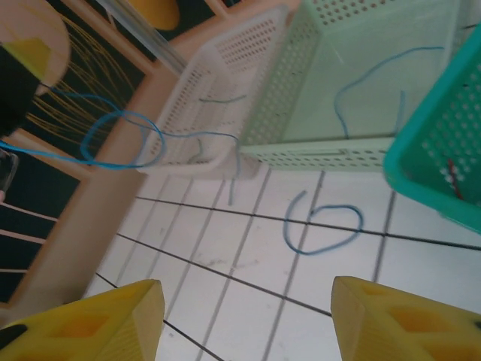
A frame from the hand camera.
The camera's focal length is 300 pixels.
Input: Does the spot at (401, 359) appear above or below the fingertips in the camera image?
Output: Below.
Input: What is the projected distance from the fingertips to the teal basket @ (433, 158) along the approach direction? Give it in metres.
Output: 0.18
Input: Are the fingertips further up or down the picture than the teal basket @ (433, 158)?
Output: Down.
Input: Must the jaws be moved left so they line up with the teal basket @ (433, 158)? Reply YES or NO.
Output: NO.
